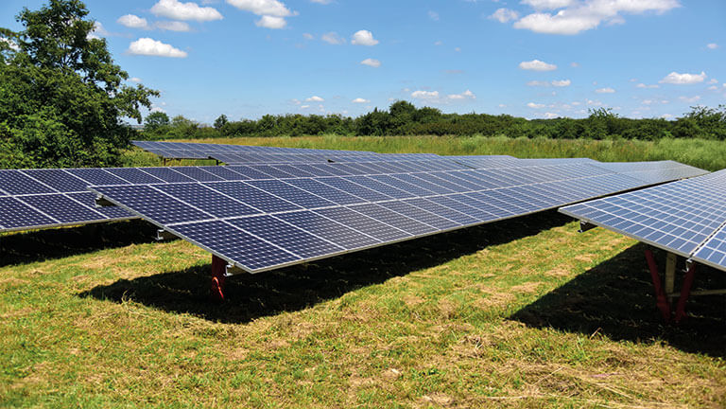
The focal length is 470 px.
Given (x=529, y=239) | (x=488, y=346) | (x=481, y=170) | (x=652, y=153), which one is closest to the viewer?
(x=488, y=346)

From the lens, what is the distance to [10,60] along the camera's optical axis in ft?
65.0

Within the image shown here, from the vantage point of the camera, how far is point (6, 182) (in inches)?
479

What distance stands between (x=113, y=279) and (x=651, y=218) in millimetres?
10385

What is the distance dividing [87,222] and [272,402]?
8.41 meters

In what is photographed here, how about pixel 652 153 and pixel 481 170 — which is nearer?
pixel 481 170

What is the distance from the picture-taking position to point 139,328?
24.0 feet

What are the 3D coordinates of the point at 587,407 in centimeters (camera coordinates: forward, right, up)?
(540, 258, -233)

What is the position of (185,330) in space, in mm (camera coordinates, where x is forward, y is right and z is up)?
(7270, -2739, -1950)

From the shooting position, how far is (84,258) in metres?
11.5

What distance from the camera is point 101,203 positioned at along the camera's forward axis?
28.0ft

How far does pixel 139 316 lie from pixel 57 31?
1881 centimetres

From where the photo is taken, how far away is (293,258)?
7594mm

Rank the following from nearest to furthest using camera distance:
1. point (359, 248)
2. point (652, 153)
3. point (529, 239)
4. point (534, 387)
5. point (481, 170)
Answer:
point (534, 387), point (359, 248), point (529, 239), point (481, 170), point (652, 153)

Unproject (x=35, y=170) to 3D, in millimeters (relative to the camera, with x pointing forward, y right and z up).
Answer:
(13281, -9247, 947)

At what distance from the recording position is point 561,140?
1569 inches

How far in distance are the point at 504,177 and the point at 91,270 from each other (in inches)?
561

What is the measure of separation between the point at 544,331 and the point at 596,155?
110ft

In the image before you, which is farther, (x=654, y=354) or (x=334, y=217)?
(x=334, y=217)

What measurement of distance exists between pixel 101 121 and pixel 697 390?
2179 cm

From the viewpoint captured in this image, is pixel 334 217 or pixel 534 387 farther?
pixel 334 217

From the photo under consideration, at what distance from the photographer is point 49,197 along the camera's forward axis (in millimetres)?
12008

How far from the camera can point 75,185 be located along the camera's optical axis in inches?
515
